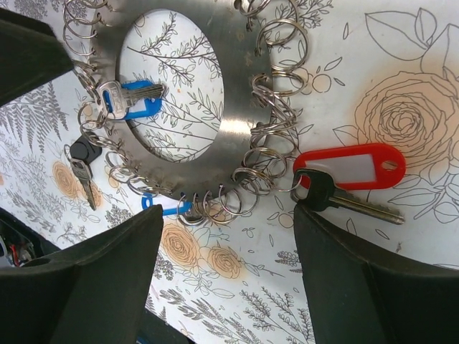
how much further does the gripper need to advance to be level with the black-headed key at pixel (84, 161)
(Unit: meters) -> About 0.083 meters, forward only.
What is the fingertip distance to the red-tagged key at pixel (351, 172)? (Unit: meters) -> Looks like 0.064 meters.
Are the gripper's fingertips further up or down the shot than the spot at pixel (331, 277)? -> In the shot, the gripper's fingertips appear further up.
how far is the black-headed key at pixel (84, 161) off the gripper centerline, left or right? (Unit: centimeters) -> It comes to 12.4 centimeters to the left.
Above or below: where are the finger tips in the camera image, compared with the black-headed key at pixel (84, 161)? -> The finger tips appear below the black-headed key at pixel (84, 161) in the camera image.
